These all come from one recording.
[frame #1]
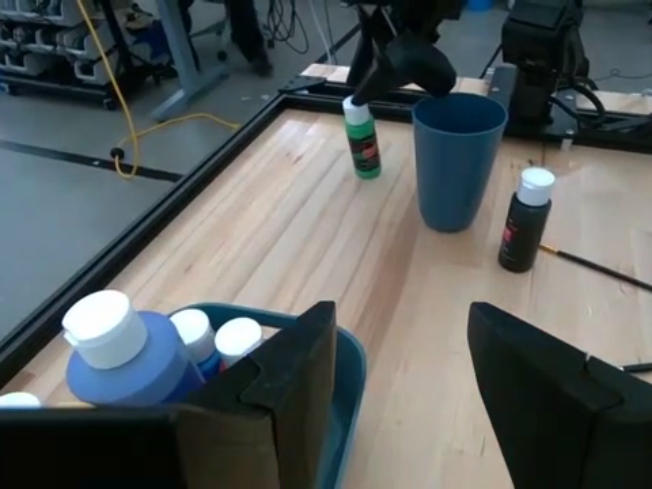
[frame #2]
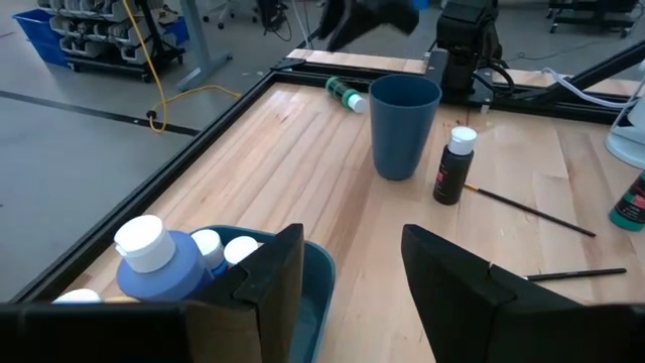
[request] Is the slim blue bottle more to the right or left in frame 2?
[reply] Left
